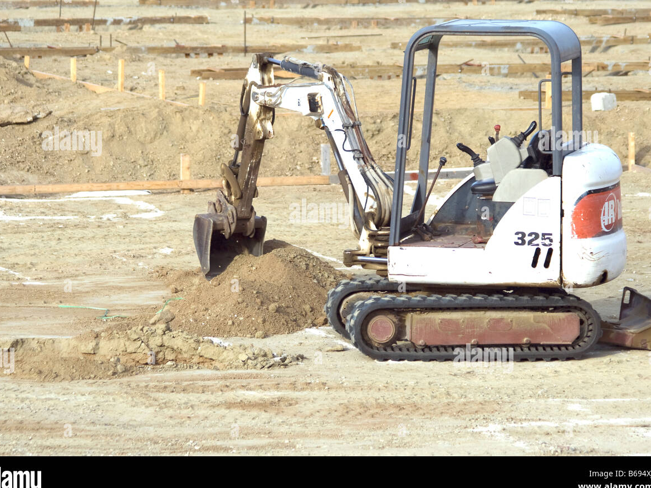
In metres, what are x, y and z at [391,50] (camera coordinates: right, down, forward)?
(2.09, -6.16, 27.55)

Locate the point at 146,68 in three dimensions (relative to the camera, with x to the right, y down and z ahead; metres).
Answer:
(-5.04, -4.93, 24.31)

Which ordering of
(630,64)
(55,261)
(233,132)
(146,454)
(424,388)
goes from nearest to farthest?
(146,454) < (424,388) < (55,261) < (233,132) < (630,64)

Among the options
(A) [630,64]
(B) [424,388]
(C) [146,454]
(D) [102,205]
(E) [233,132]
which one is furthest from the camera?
(A) [630,64]

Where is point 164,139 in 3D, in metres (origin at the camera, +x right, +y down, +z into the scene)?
(-3.24, -2.10, 17.36)

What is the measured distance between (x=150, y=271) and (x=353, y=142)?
404cm

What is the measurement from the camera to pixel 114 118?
17.4 metres

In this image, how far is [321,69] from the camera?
7.80m

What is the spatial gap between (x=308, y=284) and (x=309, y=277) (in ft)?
0.58

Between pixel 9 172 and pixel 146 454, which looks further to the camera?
pixel 9 172

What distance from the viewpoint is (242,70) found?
74.9ft

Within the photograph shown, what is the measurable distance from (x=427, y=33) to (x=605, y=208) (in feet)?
6.66

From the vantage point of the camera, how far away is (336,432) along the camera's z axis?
19.2 ft

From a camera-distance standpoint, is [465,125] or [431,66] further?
[465,125]

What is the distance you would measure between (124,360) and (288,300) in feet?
6.31

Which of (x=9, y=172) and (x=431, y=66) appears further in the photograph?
(x=9, y=172)

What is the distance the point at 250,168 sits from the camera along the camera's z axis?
8.59 m

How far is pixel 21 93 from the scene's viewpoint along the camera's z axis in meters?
18.9

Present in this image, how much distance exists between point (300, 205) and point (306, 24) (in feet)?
59.8

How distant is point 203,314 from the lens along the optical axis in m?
8.23

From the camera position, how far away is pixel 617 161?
7332 mm

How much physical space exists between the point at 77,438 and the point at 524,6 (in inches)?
1246

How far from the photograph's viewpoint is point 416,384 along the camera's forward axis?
6.77 metres
